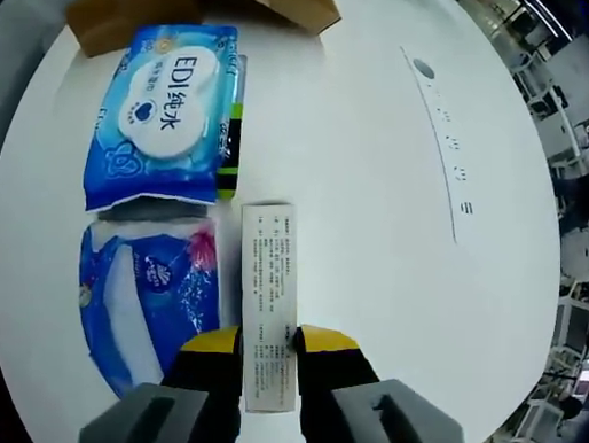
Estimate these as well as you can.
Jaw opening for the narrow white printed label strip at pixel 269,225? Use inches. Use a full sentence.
Side to side, the width of the narrow white printed label strip at pixel 269,225 is about 1.1 in.
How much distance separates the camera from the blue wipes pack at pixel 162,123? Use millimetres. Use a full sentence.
Seen from the camera, the blue wipes pack at pixel 162,123 lies at a depth of 150 mm.
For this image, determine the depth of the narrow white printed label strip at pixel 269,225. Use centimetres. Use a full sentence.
The distance between the lens and the narrow white printed label strip at pixel 269,225 is 13.6 cm.
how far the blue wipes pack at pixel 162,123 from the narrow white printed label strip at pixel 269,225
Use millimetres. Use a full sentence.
The blue wipes pack at pixel 162,123 and the narrow white printed label strip at pixel 269,225 are 106 mm apart.
